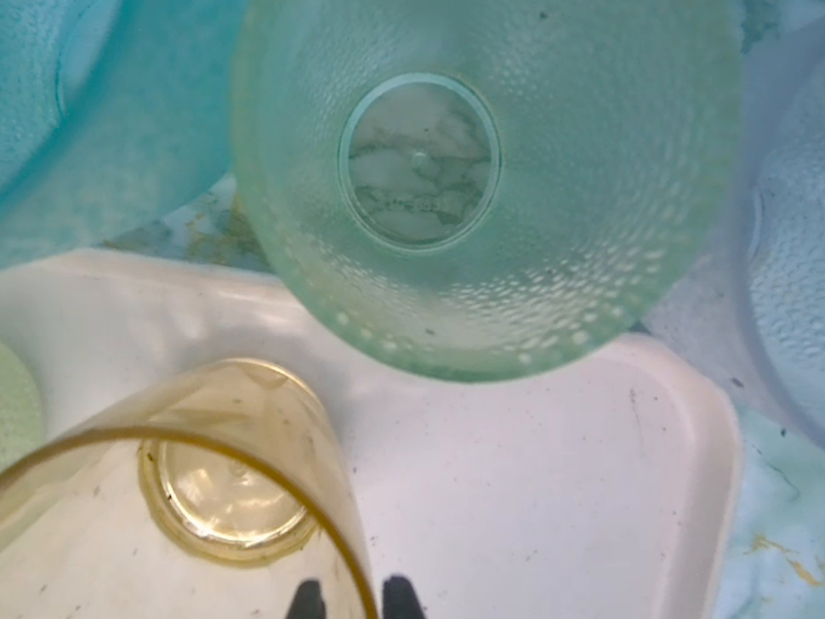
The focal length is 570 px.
Input: Looking at this shot, are the fingertips on the right side of the tray near x=545, y=495?
Output: Nope.
Input: Will the fingertips stop short of the tray near x=545, y=495 if the gripper is pushed forward 3 in?
Output: Nope.
